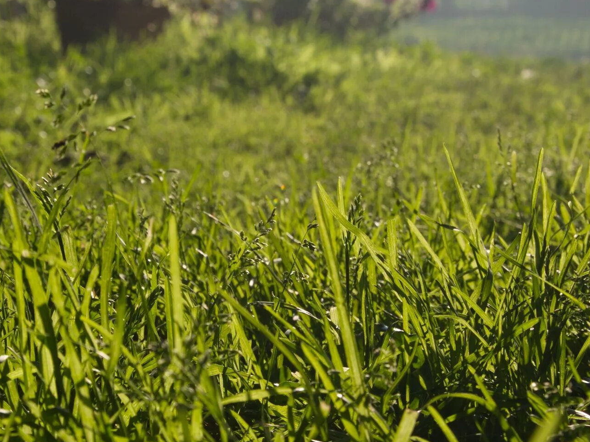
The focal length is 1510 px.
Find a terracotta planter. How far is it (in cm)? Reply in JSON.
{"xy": [106, 19], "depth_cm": 444.3}
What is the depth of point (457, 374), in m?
2.443
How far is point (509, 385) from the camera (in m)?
2.434
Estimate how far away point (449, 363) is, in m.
2.447
